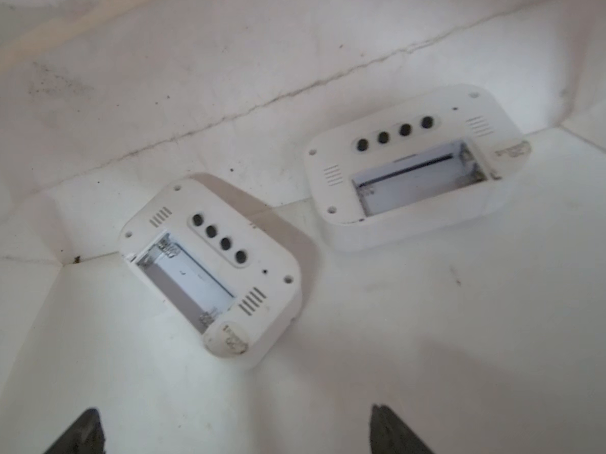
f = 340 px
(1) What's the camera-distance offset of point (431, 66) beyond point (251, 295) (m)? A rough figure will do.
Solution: 0.05
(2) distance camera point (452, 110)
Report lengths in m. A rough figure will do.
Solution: 0.19
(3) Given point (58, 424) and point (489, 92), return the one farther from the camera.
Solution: point (489, 92)
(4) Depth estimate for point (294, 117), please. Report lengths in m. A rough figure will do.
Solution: 0.22
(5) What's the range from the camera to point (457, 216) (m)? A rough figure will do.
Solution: 0.18
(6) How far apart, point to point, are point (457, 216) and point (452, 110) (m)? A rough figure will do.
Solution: 0.05
